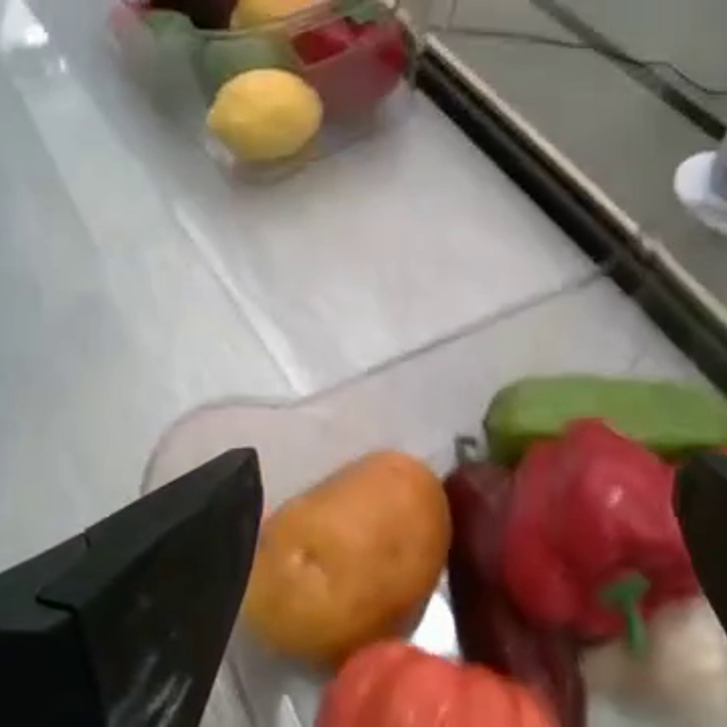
Query: Is the red bell pepper at pixel (598,528) located at the right of the gripper, in this picture? Write 1 for yes and 0 for no.
Result: 1
Query: Along the gripper's forward direction, how far do the fingertips have left to the red bell pepper at pixel (598,528)? Roughly is fine. Use a full sentence.
Result: Counting only the direction the gripper points, the red bell pepper at pixel (598,528) is ahead of the jaw tips by 0.09 m.
